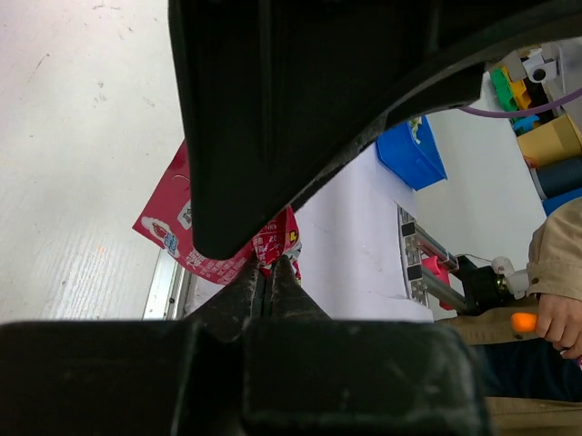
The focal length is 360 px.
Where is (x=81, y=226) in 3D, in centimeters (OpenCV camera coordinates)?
(-17.1, 0.4, 29.9)

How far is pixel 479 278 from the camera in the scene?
3.074 feet

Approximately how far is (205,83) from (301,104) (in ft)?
0.090

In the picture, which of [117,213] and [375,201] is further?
[375,201]

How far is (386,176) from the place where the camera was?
864 mm

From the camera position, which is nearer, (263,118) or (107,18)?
(263,118)

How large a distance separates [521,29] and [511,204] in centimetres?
228.7

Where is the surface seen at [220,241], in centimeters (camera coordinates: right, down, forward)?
(-1.9, 0.6, 10.7)

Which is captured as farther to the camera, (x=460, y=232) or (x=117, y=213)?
(x=460, y=232)

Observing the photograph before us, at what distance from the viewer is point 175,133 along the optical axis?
0.411 m

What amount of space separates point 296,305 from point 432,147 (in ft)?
3.247

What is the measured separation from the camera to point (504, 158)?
2.136 metres

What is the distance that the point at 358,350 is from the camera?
1.27 inches

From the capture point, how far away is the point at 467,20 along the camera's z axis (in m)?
0.073

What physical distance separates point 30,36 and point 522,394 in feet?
3.661

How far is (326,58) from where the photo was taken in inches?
3.48

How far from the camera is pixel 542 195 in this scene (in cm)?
214.5
